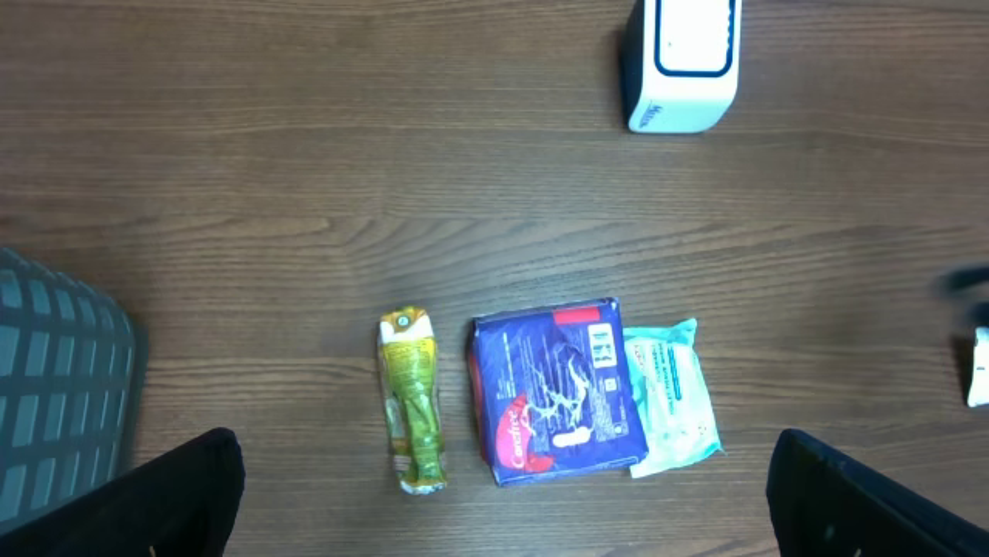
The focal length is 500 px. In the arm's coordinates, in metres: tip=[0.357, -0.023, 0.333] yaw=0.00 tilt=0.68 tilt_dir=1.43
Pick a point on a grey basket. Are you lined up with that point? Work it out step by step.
Grey basket: pixel (73, 347)
Spot straight below the gripper: (447, 405)
Offset right in the image ≈ -0.239 m
Offset up in the image ≈ 0.036 m
Image right, in the arm's axes = (cos(yaw), sin(yaw)) = (cos(0.00), sin(0.00)) = (1.000, 0.000)
Image up, in the arm's axes = (-sin(yaw), cos(yaw)) = (0.000, 1.000)
Move = offset right × image right + offset up × image up = -0.239 × (1.000, 0.000) + 0.036 × (0.000, 1.000) = (-0.239, 0.036) m
Target = tip + move = (0.357, -0.023) + (-0.239, 0.036) = (0.118, 0.013) m
Distance to move = √((-0.239)² + 0.036²) = 0.242 m
Lined up (within 0.02 m)? 0.242 ≥ 0.02, so no
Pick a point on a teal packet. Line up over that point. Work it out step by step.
Teal packet: pixel (671, 395)
Spot straight below the gripper: (447, 405)
Offset right in the image ≈ 0.183 m
Offset up in the image ≈ 0.011 m
Image right, in the arm's axes = (cos(yaw), sin(yaw)) = (cos(0.00), sin(0.00)) = (1.000, 0.000)
Image up, in the arm's axes = (-sin(yaw), cos(yaw)) = (0.000, 1.000)
Move = offset right × image right + offset up × image up = 0.183 × (1.000, 0.000) + 0.011 × (0.000, 1.000) = (0.183, 0.011) m
Target = tip + move = (0.357, -0.023) + (0.183, 0.011) = (0.540, -0.012) m
Distance to move = √(0.183² + 0.011²) = 0.183 m
Lined up already (within 0.02 m)? 0.183 ≥ 0.02, so no
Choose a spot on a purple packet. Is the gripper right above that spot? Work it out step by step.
Purple packet: pixel (553, 404)
Spot straight below the gripper: (447, 405)
Offset right in the image ≈ 0.078 m
Offset up in the image ≈ 0.003 m
Image right, in the arm's axes = (cos(yaw), sin(yaw)) = (cos(0.00), sin(0.00)) = (1.000, 0.000)
Image up, in the arm's axes = (-sin(yaw), cos(yaw)) = (0.000, 1.000)
Move = offset right × image right + offset up × image up = 0.078 × (1.000, 0.000) + 0.003 × (0.000, 1.000) = (0.078, 0.003) m
Target = tip + move = (0.357, -0.023) + (0.078, 0.003) = (0.435, -0.020) m
Distance to move = √(0.078² + 0.003²) = 0.078 m
Lined up (within 0.02 m)? 0.078 ≥ 0.02, so no
